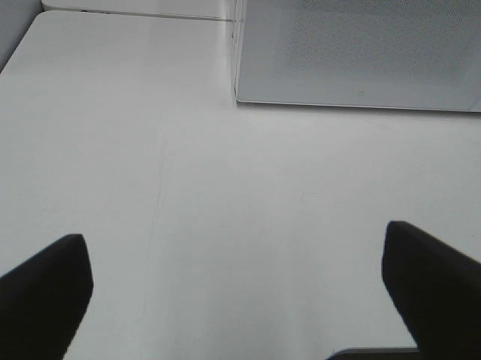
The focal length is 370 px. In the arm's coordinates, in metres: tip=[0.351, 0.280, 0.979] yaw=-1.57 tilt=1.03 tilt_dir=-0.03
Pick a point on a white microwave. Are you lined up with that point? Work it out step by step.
White microwave: at (361, 52)
Going straight down, the gripper lands: below the picture
Offset right in the picture ≈ 0.168 m
Offset up in the picture ≈ 0.359 m
Picture right, in the arm's axes = (cos(yaw), sin(yaw)) = (cos(-1.57), sin(-1.57)) = (0.001, -1.000)
Picture up, in the arm's axes = (-sin(yaw), cos(yaw)) = (1.000, 0.001)
Move = offset right · picture right + offset up · picture up = 0.168 · (0.001, -1.000) + 0.359 · (1.000, 0.001) = (0.359, -0.168) m
Target = tip + move = (0.351, 0.280) + (0.359, -0.168) = (0.710, 0.112) m
Distance to move = √(0.359² + (-0.168)²) = 0.396 m
Lined up (within 0.02 m)? 0.396 ≥ 0.02, so no
